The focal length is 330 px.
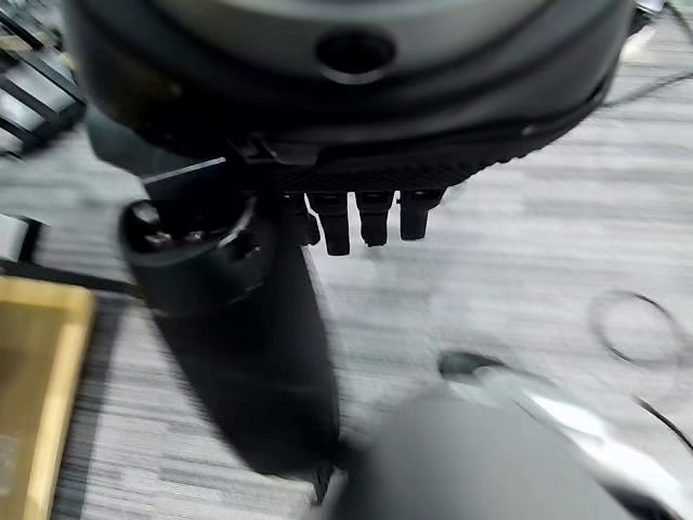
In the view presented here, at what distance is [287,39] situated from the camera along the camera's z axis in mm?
43

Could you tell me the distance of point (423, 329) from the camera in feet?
1.97

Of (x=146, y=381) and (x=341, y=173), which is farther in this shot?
(x=146, y=381)

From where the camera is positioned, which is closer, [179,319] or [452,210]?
[179,319]

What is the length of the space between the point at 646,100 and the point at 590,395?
0.58m

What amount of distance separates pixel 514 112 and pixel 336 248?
0.10 metres

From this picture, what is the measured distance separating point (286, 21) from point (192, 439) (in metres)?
0.73

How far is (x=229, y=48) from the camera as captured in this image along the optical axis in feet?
0.14

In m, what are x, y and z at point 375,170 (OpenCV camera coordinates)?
(0.006, -0.020, 0.067)

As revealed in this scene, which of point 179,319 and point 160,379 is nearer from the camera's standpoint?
point 179,319

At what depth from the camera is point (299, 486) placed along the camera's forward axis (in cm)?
57.5

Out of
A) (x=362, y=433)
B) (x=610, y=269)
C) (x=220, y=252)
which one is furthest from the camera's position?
(x=610, y=269)

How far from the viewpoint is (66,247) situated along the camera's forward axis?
30.31 inches

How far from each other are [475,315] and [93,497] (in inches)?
31.47

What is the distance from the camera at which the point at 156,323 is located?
0.221 feet

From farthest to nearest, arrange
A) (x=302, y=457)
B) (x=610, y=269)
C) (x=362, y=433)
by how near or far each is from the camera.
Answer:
(x=610, y=269)
(x=362, y=433)
(x=302, y=457)

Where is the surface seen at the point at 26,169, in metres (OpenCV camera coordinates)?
(-0.833, -0.264, 0.859)

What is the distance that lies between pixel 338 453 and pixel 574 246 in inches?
25.54

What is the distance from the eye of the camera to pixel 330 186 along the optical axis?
74 mm

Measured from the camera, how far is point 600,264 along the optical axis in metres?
0.58

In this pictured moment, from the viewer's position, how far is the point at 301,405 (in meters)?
0.09

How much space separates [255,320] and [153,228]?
0.03m

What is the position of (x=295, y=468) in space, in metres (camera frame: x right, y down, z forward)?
(-0.016, 0.064, 0.106)
